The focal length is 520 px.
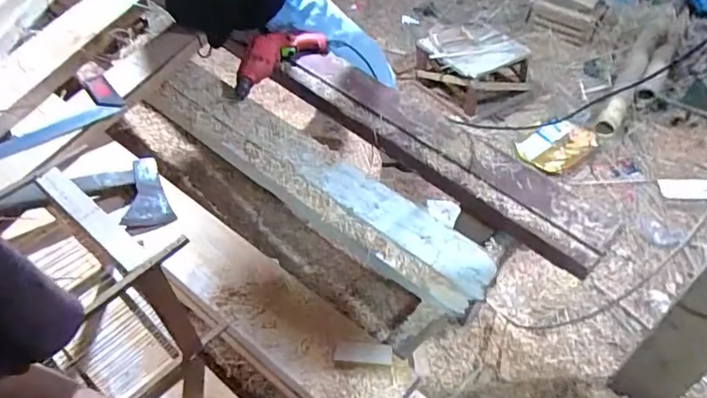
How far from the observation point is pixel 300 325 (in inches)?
28.40

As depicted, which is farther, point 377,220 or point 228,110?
point 228,110

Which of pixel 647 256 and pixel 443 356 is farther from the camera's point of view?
pixel 647 256

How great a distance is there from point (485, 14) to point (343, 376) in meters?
2.317

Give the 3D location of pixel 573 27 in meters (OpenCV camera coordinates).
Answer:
(0.974, -0.759, 2.301)

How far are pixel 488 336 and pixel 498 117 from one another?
1.070 m

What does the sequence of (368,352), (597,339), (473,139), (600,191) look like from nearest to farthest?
(368,352) → (473,139) → (597,339) → (600,191)

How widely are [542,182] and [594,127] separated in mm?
1182

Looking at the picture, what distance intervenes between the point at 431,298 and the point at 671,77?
5.605ft

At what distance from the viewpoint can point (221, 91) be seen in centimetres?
111.7

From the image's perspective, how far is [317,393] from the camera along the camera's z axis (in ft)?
2.174

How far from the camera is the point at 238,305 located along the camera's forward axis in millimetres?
745

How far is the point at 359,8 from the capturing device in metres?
2.640

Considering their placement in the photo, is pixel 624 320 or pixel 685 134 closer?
pixel 624 320

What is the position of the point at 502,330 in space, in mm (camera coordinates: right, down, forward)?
(391, 346, 1368)

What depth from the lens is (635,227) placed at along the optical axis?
66.40 inches

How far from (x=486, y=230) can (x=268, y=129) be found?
0.477 meters

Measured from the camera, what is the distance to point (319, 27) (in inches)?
48.33

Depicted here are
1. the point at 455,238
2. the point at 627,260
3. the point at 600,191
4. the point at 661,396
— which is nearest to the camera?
the point at 455,238

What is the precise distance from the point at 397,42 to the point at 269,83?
777mm

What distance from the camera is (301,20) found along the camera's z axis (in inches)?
45.76

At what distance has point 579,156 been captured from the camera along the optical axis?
1.918 metres

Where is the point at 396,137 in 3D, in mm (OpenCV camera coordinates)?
(85, -122, 1033)
